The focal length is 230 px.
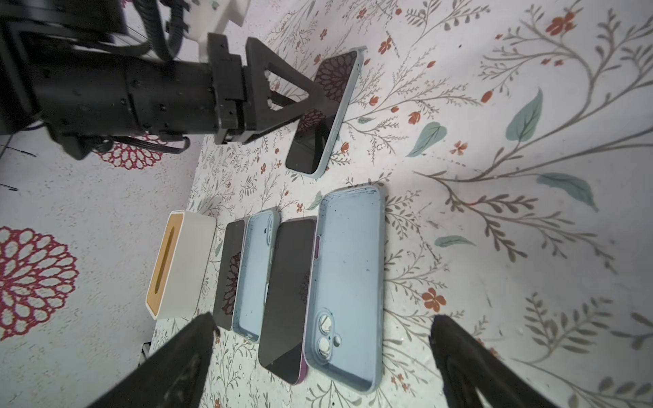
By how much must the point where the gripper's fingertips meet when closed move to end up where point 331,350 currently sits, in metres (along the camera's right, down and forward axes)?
(0.006, 0.072, 0.105)

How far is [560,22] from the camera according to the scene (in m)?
0.146

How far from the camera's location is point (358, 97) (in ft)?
0.849

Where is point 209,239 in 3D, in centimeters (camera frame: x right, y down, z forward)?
(-22.5, 7.3, 44.9)

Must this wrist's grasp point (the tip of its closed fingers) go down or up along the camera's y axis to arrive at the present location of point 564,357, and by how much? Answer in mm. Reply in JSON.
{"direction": "down", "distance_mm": 21}

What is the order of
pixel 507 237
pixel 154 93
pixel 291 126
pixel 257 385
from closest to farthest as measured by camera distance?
pixel 507 237, pixel 154 93, pixel 257 385, pixel 291 126

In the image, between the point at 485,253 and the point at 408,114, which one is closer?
the point at 485,253

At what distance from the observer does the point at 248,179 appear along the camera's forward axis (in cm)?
40.9

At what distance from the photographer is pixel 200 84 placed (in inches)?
7.12

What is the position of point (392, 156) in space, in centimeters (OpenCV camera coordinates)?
(6.3, -3.6, 20.8)

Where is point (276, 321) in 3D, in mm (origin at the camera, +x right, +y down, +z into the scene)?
(-52, 125, 251)

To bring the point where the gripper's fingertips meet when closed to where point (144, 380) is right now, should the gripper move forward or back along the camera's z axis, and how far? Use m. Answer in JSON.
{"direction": "back", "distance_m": 0.034}

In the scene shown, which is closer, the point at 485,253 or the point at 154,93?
the point at 485,253

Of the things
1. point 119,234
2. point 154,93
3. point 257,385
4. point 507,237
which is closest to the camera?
point 507,237

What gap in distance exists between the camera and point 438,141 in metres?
0.181

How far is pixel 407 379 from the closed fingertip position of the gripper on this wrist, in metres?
0.104

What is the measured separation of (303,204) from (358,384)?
0.174m

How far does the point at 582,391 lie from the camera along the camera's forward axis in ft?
0.345

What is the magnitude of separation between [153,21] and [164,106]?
0.050 m

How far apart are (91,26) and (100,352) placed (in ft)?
2.386

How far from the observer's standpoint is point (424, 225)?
173 millimetres

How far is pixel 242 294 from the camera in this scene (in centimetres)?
32.4

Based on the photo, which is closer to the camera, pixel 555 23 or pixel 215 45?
pixel 555 23

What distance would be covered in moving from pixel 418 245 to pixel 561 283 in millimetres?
75

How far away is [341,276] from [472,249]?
108mm

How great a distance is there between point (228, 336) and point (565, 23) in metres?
0.447

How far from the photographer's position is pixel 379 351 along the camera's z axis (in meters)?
0.169
